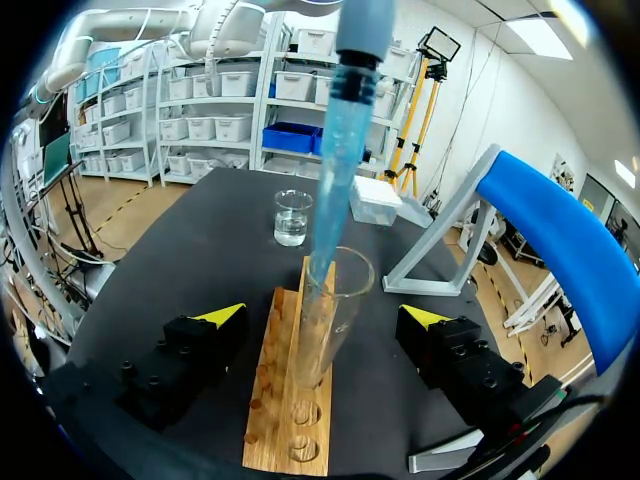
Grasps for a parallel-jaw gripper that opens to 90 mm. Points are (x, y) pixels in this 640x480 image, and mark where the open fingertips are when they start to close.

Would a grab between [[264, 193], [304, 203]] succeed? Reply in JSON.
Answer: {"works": false, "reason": "slips"}

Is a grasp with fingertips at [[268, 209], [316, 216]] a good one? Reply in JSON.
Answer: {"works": true}

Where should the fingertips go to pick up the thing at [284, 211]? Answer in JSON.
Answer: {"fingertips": [[268, 210], [316, 215]]}

